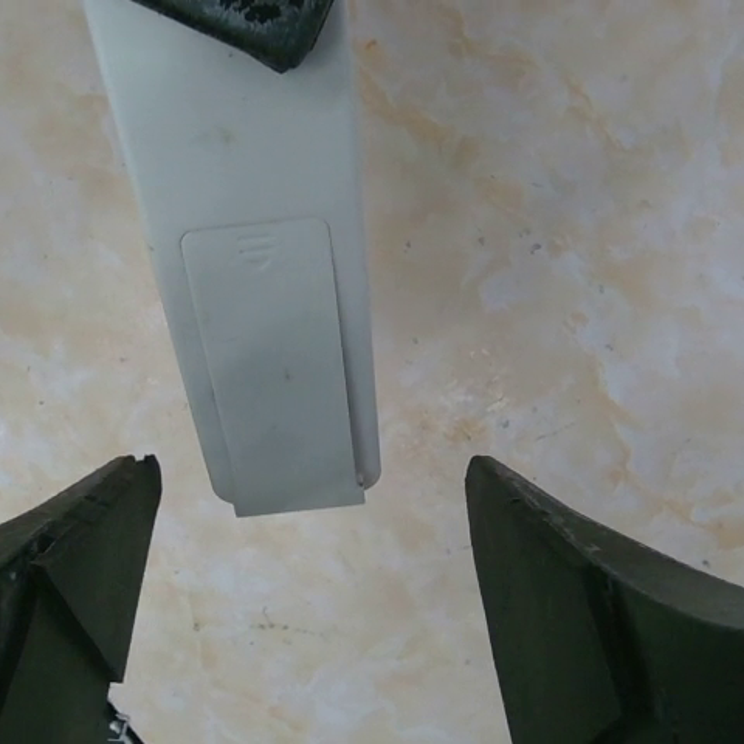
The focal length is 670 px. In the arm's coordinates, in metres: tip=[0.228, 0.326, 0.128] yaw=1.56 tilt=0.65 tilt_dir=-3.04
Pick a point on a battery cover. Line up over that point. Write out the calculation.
Battery cover: pixel (272, 372)
Where the gripper would land: (304, 468)
Offset right in the picture: about -0.003 m
Offset up in the picture: about 0.027 m
Picture right, in the arm's axes = (cos(yaw), sin(yaw)) = (cos(1.56), sin(1.56)) = (0.011, 1.000)
Picture up, in the arm's axes = (-sin(yaw), cos(yaw)) = (-1.000, 0.011)
Move = offset right * picture right + offset up * picture up = -0.003 * (0.011, 1.000) + 0.027 * (-1.000, 0.011) = (-0.027, -0.003) m
Goal = tip + move = (0.228, 0.326) + (-0.027, -0.003) = (0.201, 0.323) m
Length of the move = sqrt((-0.027)^2 + (-0.003)^2) = 0.027 m
Already lined up (within 0.02 m)? 0.027 >= 0.02, so no
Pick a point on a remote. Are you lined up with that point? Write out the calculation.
Remote: pixel (248, 155)
Where the gripper would land: (304, 468)
Offset right in the picture: about -0.005 m
Offset up in the picture: about 0.062 m
Picture right, in the arm's axes = (cos(yaw), sin(yaw)) = (cos(1.56), sin(1.56)) = (0.011, 1.000)
Picture up, in the arm's axes = (-sin(yaw), cos(yaw)) = (-1.000, 0.011)
Move = offset right * picture right + offset up * picture up = -0.005 * (0.011, 1.000) + 0.062 * (-1.000, 0.011) = (-0.062, -0.004) m
Goal = tip + move = (0.228, 0.326) + (-0.062, -0.004) = (0.166, 0.322) m
Length of the move = sqrt((-0.062)^2 + (-0.004)^2) = 0.062 m
Lined up (within 0.02 m)? 0.062 >= 0.02, so no
